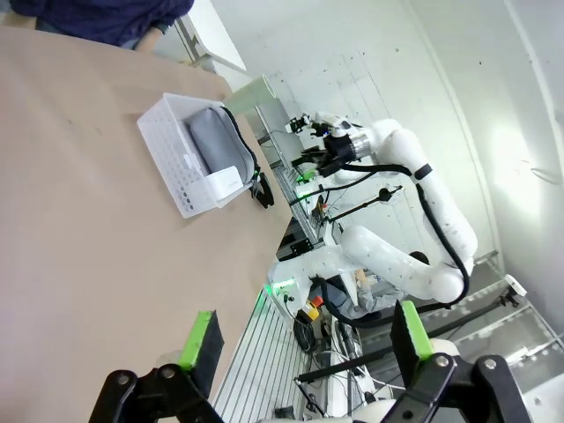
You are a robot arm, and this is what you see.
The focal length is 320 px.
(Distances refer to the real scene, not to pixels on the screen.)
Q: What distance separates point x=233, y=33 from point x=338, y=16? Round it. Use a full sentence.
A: The actual distance between point x=233, y=33 and point x=338, y=16 is close to 1.1 m.
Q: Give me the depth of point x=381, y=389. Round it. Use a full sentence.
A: Relative to the camera, point x=381, y=389 sits at a depth of 1.5 m.
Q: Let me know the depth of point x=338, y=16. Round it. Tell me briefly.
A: The distance from the camera to point x=338, y=16 is 2.6 m.
